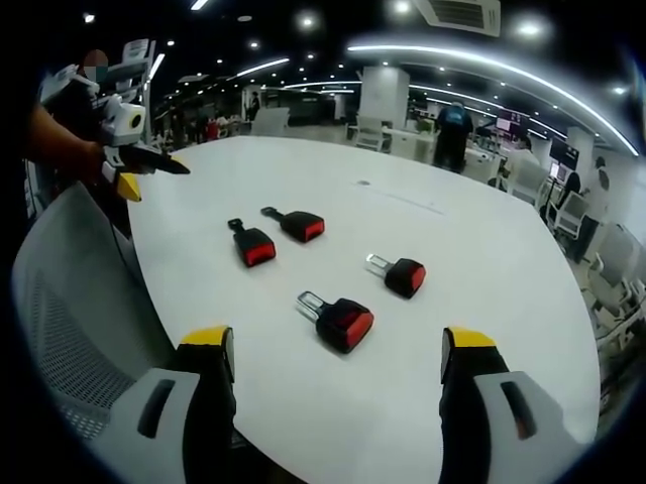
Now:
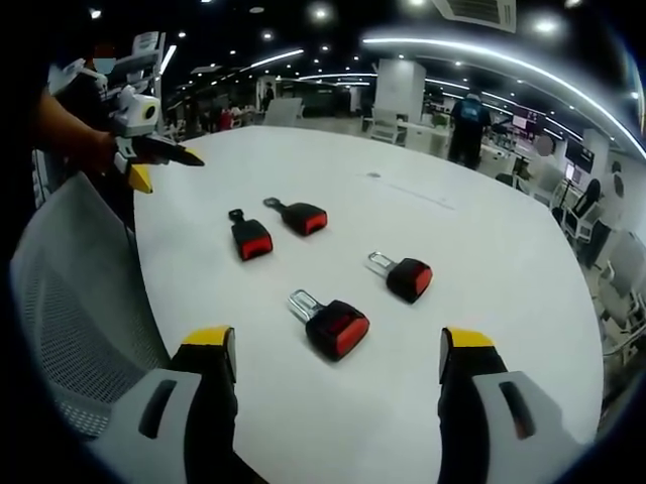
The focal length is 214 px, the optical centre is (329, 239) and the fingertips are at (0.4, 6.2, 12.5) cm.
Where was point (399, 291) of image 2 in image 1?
[397, 289]
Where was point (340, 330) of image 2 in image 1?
[349, 324]
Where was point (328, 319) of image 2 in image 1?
[336, 315]
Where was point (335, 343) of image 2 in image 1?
[345, 336]
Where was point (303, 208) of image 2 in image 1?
[301, 216]
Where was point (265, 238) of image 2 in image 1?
[269, 245]
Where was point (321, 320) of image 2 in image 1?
[330, 316]
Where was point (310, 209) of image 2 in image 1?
[308, 217]
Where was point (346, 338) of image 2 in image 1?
[355, 331]
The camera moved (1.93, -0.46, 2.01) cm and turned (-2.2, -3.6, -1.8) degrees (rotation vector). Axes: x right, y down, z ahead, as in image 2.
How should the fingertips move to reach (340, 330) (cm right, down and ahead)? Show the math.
Match in image 1: (349, 324)
Lens distortion: small
Corrected for the turn = (349, 324) rotated by (2.2, 3.6, 1.8) degrees = (360, 316)
Parallax in x = 360 - 340 = 20 px
Pixels from centre = 360 - 329 = 31 px
Depth = (focal length × move right - pixels from centre × move ahead) / parallax = (214 × 1.93 - 31 × 2.01) / 20 = (413.02 - 62.31) / 20 = 350.71 / 20 = 17.5 cm
Right of the camera ≈ 1.0 cm
Down from the camera ≈ 7.9 cm
Offset = (right, down, depth) - fingertips = (1.0, 7.9, 17.5) - (0.4, 6.2, 12.5) = (0.6, 1.7, 5.0) cm
Between the fingers? no
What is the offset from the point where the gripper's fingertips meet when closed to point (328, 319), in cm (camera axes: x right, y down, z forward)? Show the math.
Match in image 1: (336, 315)
Lens distortion: small
Corrected for the turn = (336, 315) rotated by (2.2, 3.6, 1.8) degrees = (347, 307)
Parallax in x = 347 - 328 = 19 px
Pixels from centre = 347 - 329 = 18 px
Depth = (focal length × move right - pixels from centre × move ahead) / parallax = (214 × 1.93 - 18 × 2.01) / 19 = (413.02 - 36.18) / 19 = 376.84 / 19 = 19.8 cm
Right of the camera ≈ -0.1 cm
Down from the camera ≈ 7.7 cm
Offset = (right, down, depth) - fingertips = (-0.1, 7.7, 19.8) - (0.4, 6.2, 12.5) = (-0.5, 1.5, 7.3) cm
Between the fingers? no
